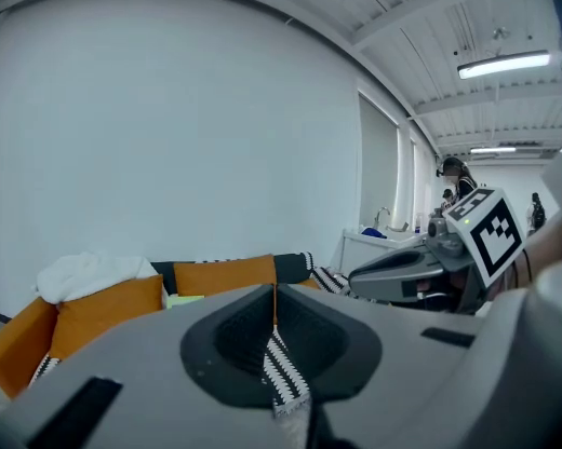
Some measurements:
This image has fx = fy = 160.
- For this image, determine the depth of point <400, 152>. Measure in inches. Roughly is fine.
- 99 in.
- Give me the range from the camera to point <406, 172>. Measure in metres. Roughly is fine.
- 2.50 m.
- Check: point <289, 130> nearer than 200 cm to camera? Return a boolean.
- True
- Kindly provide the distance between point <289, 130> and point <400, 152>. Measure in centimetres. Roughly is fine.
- 272 cm.
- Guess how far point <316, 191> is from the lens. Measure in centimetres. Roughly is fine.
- 124 cm.
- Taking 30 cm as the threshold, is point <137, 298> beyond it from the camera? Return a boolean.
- True
